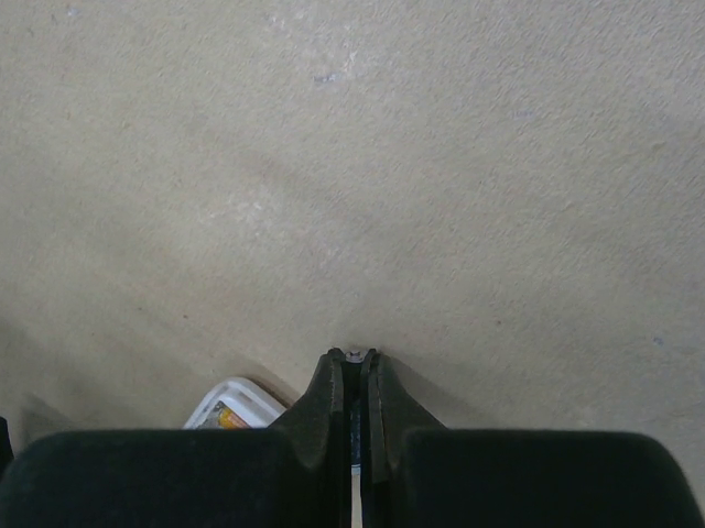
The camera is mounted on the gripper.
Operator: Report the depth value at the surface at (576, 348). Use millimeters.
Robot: 133 millimeters
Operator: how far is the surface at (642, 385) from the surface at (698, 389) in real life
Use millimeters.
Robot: 14 millimeters
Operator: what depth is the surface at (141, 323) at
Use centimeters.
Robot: 18.0 centimeters
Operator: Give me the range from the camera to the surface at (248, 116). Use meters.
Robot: 0.147 meters
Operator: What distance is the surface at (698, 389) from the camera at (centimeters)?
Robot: 12.6 centimeters
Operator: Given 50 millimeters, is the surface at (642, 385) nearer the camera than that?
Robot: no
